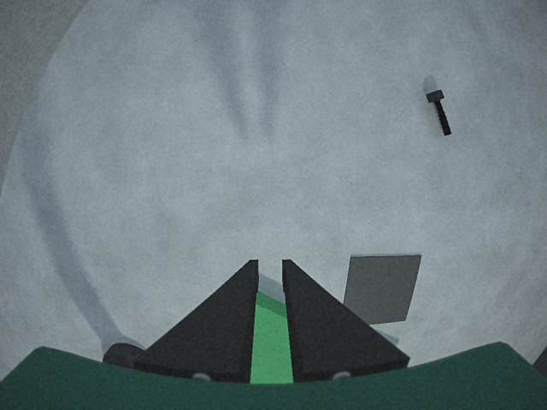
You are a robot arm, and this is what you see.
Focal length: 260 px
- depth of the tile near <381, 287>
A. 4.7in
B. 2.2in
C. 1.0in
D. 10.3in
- D
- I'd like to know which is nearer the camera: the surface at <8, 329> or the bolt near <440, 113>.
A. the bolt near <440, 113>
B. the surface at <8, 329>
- A
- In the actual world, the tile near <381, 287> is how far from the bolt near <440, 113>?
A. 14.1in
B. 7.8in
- B
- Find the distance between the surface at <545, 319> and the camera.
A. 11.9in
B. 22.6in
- A
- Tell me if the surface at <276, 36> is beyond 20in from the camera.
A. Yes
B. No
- B
